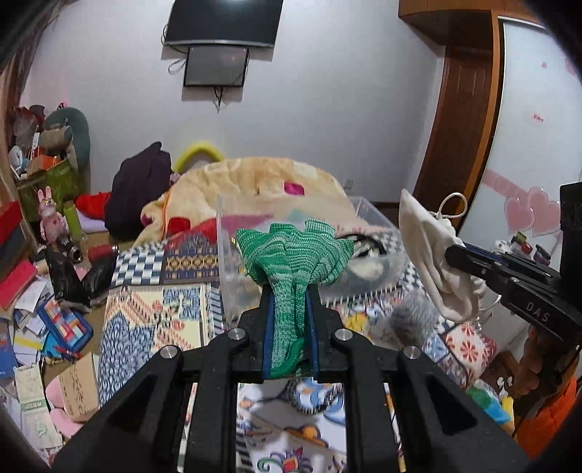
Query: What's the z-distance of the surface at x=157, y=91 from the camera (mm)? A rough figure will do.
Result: about 1042 mm
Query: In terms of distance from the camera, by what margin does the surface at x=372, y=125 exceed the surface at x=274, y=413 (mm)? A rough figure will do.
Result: about 1548 mm
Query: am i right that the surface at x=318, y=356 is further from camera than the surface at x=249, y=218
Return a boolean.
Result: false
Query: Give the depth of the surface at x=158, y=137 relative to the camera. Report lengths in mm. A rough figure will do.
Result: about 1225 mm
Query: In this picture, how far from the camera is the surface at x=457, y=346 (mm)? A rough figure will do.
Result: about 224 mm
